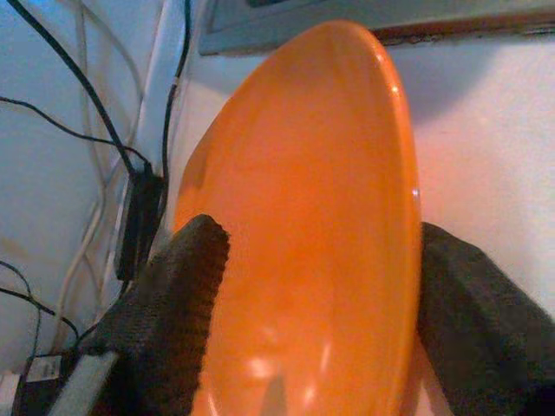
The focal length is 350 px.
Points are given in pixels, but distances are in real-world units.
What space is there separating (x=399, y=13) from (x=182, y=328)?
0.134 m

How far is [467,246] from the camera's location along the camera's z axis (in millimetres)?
81

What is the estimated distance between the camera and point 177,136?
0.402 meters

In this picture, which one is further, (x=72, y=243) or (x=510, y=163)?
(x=72, y=243)

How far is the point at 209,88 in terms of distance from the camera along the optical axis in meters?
0.332

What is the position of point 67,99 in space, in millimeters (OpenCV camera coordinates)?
(-230, -119, 378)

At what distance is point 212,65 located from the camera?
33.4 cm

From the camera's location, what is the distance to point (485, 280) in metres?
0.069

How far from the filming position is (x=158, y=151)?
1.454 feet

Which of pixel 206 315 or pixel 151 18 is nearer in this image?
pixel 206 315

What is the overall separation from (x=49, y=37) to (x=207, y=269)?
1.216 ft

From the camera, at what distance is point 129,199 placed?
1.383 feet

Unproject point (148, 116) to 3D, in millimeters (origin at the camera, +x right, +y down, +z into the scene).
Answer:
(-162, -114, 432)

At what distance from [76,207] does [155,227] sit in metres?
0.114

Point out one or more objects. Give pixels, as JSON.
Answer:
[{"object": "orange plate", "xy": [321, 200]}]

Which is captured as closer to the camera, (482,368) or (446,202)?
(482,368)

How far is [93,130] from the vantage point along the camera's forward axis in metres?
0.404

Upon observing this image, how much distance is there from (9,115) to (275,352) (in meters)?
0.379
